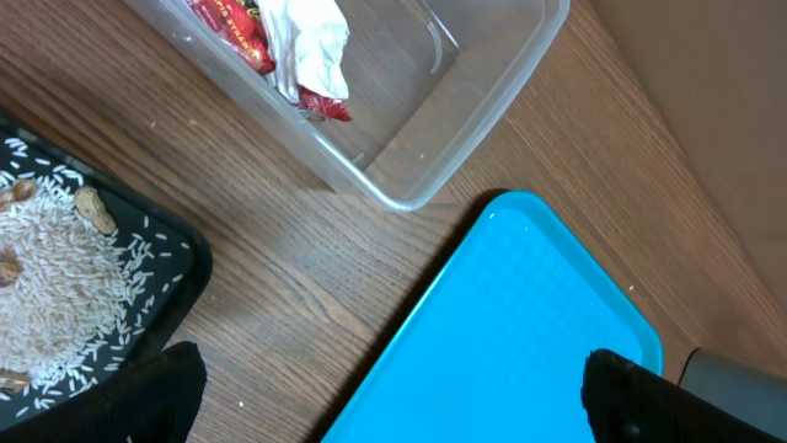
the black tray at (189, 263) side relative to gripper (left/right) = left
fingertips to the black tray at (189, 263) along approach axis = 0.134 m
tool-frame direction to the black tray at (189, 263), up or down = down
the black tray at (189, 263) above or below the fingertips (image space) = above
